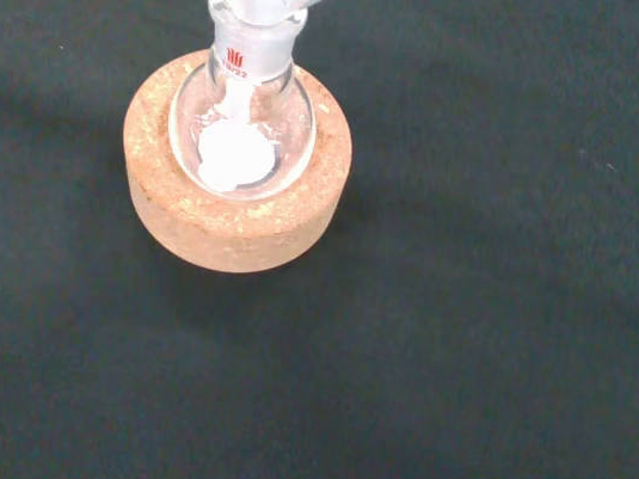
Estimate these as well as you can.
Q: Checking: how far is the flask at pixel (244, 129) from my camera right now, in centimeters? Digits only.
A: 23.3
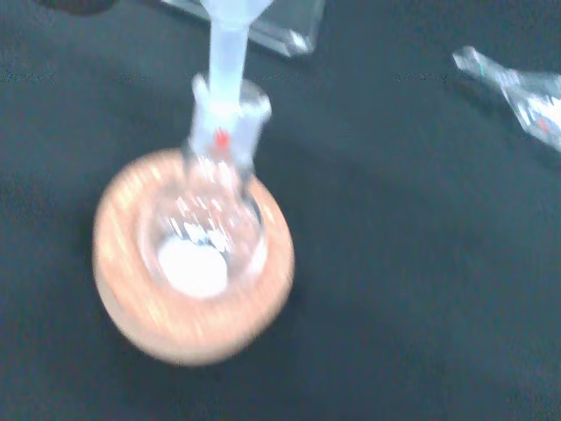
Q: Checking: how far is the spot at pixel (260, 257) from my camera right now, in centimeters? Digits only.
A: 21.8
